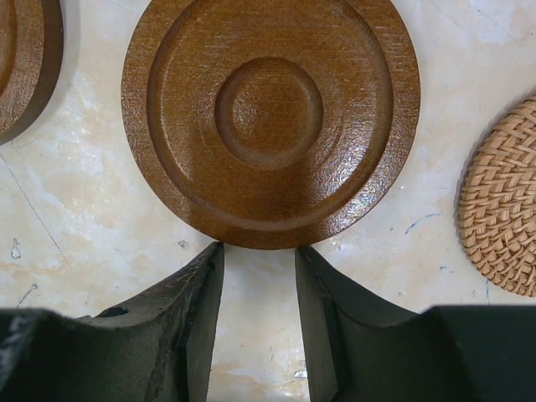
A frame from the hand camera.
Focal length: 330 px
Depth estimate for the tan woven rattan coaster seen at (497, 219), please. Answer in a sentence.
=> From where the picture was taken, the tan woven rattan coaster is about 142 mm away.
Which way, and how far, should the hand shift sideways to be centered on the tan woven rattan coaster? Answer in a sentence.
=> The left/right gap between the gripper fingers and the tan woven rattan coaster measures 104 mm to the right.
